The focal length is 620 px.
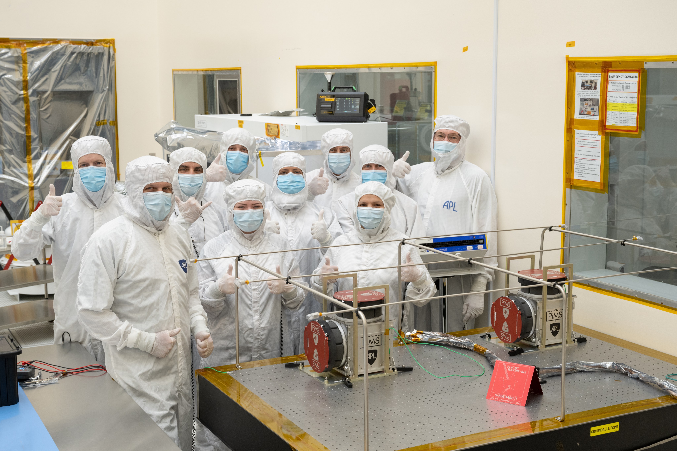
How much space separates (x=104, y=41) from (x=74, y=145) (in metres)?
4.11

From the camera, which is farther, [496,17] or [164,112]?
[164,112]

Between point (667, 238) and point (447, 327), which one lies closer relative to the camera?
point (667, 238)

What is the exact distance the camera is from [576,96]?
9.57 ft

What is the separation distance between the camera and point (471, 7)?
136 inches

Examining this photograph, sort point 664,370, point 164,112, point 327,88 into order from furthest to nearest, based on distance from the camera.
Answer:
1. point 164,112
2. point 327,88
3. point 664,370

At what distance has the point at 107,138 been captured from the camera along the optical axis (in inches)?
253

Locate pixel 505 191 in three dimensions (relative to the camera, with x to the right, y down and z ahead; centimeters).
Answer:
(91, -19, 337)

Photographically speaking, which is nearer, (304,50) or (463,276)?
(463,276)

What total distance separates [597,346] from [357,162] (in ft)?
6.26

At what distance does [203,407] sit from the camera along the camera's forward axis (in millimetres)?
2174

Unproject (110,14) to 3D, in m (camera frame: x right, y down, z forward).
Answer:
(-2.39, -2.21, 6.47)

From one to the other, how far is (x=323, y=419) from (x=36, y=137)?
5361 mm

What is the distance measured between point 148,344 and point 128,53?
538 cm

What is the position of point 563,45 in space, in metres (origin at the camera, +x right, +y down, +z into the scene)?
(1.08, -0.86, 2.96)

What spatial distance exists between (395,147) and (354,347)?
2.37 metres

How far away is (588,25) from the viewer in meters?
2.82

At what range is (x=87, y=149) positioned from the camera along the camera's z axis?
2746 millimetres

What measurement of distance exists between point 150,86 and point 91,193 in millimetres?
4447

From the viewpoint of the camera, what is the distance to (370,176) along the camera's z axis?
10.8ft

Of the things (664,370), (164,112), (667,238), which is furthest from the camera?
(164,112)

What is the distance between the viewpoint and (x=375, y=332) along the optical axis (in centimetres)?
206

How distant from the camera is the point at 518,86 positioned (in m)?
3.23
